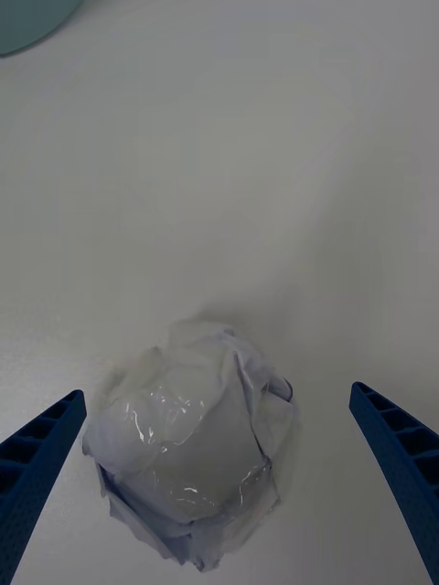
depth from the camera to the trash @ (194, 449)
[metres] 0.106 metres
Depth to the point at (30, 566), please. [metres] 0.148 metres
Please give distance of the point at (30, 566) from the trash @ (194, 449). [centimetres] 10.6 centimetres
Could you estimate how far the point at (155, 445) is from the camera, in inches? 4.2 inches
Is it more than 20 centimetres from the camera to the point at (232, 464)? No
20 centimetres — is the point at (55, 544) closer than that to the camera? Yes
